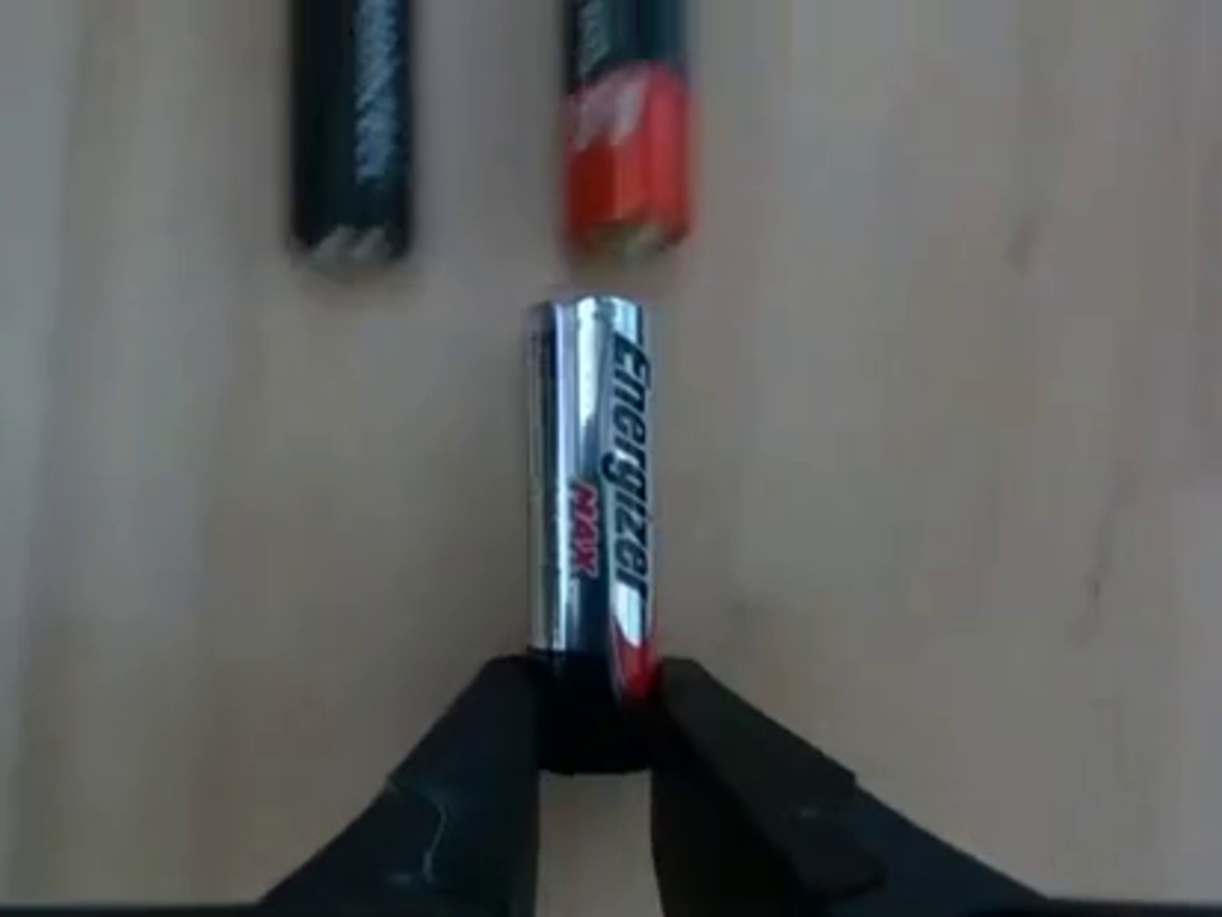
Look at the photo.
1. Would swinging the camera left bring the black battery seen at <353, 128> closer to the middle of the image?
yes
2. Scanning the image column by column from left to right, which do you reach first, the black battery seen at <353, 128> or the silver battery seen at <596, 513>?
the black battery
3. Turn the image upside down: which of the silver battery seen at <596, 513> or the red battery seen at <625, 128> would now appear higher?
the silver battery
